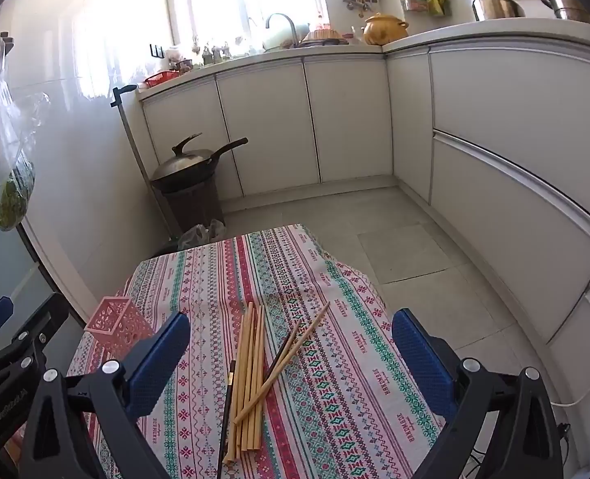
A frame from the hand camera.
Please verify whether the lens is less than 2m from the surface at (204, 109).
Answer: Yes.
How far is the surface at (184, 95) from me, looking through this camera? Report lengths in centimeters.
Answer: 96
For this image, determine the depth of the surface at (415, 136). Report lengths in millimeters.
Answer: 921
